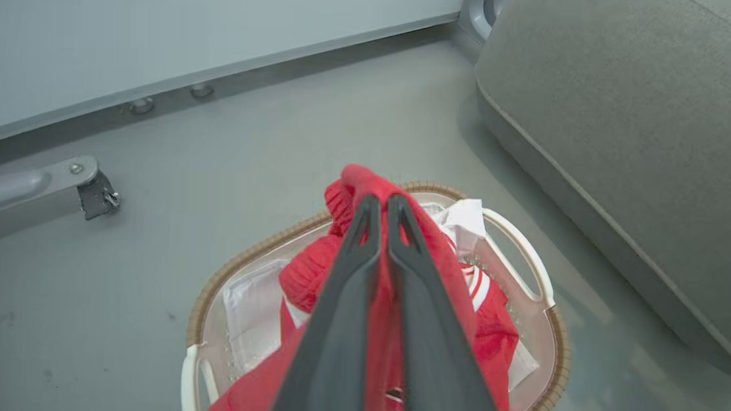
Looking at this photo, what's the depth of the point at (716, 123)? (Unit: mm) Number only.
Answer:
250
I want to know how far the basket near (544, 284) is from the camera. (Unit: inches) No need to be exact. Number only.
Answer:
11
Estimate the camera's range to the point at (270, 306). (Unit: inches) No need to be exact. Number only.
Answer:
12
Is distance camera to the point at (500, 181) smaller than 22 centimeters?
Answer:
No
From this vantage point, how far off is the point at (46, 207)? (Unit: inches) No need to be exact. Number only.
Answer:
18
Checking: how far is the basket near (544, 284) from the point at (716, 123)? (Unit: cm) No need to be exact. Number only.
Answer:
21
